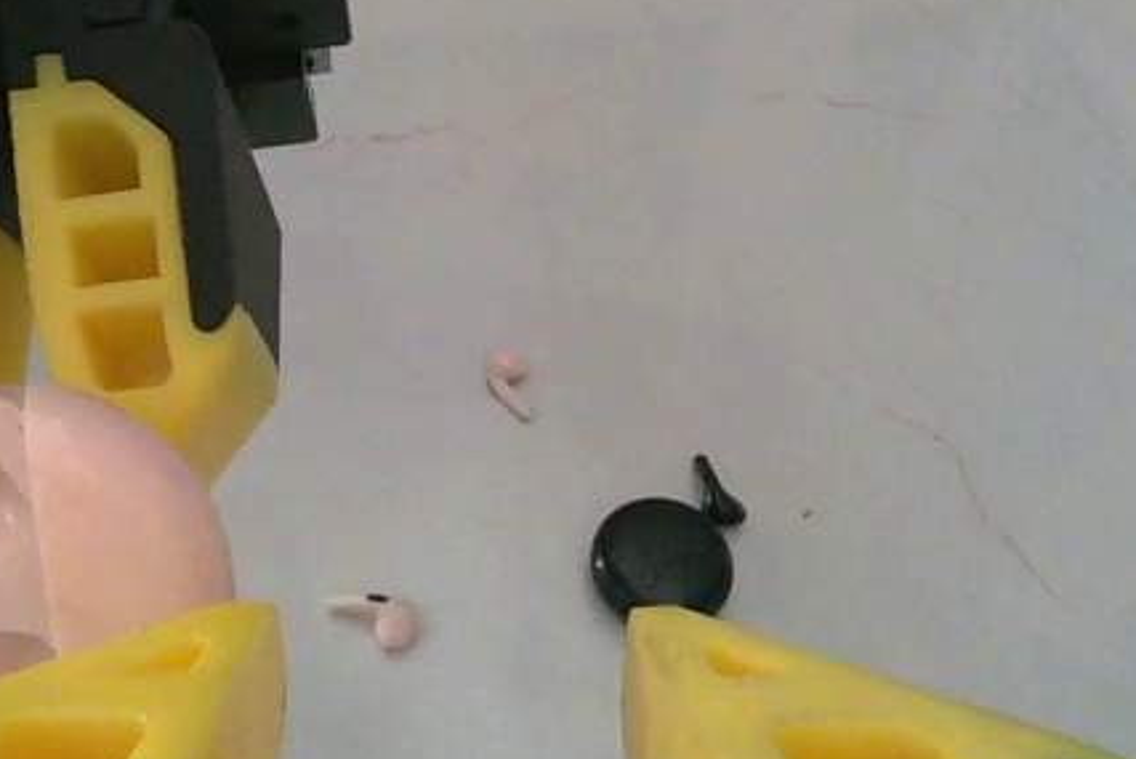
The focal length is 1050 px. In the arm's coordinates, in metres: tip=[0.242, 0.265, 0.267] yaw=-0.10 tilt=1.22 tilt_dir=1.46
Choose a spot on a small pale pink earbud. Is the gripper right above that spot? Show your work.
Small pale pink earbud: pixel (395, 619)
Spot straight below the gripper: below the picture
Gap right in the picture ~ -0.013 m
Gap up in the picture ~ 0.118 m
Picture right, in the arm's axes = (cos(yaw), sin(yaw)) = (cos(-0.10), sin(-0.10)) = (0.995, -0.100)
Picture up, in the arm's axes = (-sin(yaw), cos(yaw)) = (0.100, 0.995)
Move = gap right * picture right + gap up * picture up = -0.013 * (0.995, -0.100) + 0.118 * (0.100, 0.995) = (-0.001, 0.119) m
Target = tip + move = (0.242, 0.265) + (-0.001, 0.119) = (0.241, 0.384) m
Distance to move = sqrt((-0.001)**2 + 0.119**2) = 0.119 m
Lined up (within 0.02 m)? 0.119 >= 0.02, so no
